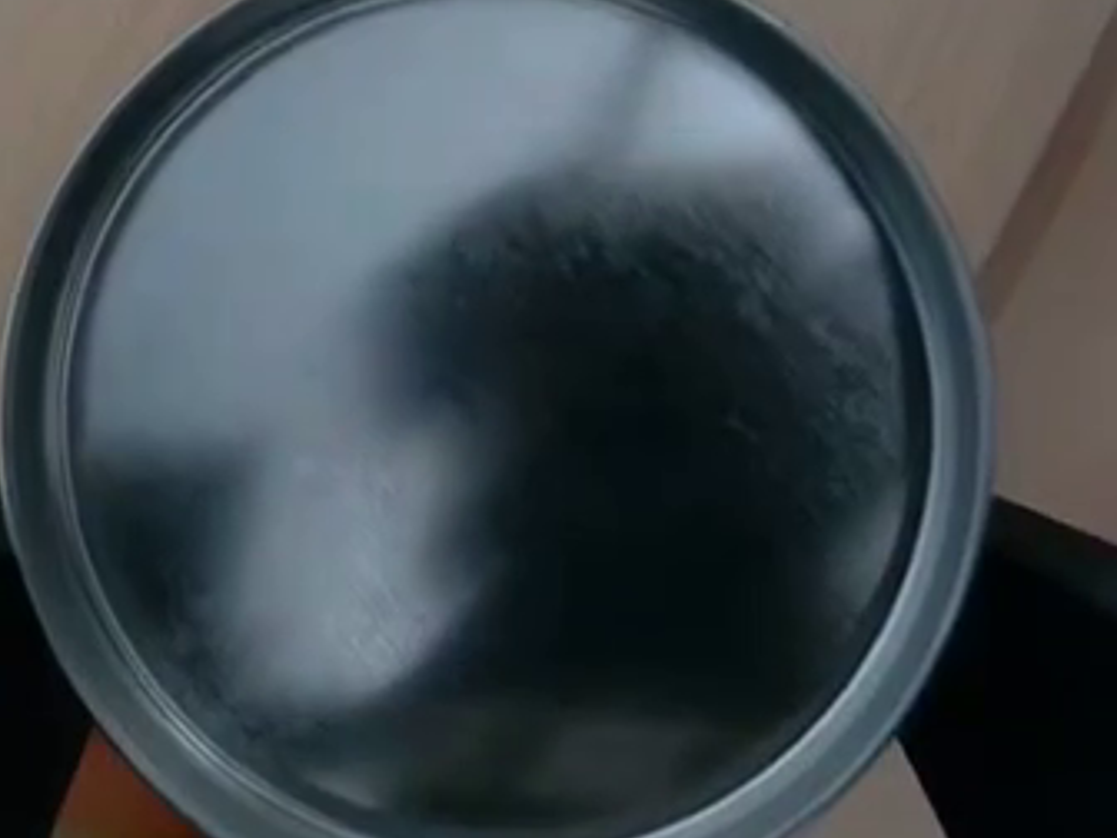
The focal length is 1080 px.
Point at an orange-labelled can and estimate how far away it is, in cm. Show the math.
Position in the image: (496, 374)
Endpoints: (1, 417), (985, 417)
Size in pixels = 985 − 1 = 984 px
Actual size ≈ 6.9 cm
Depth = focal length × actual size ÷ size in pixels = 1080 × 6.9 ÷ 984 = 7.6 cm
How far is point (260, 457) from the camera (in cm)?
7.7
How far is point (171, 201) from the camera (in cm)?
8.0
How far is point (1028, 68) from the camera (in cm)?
15.8
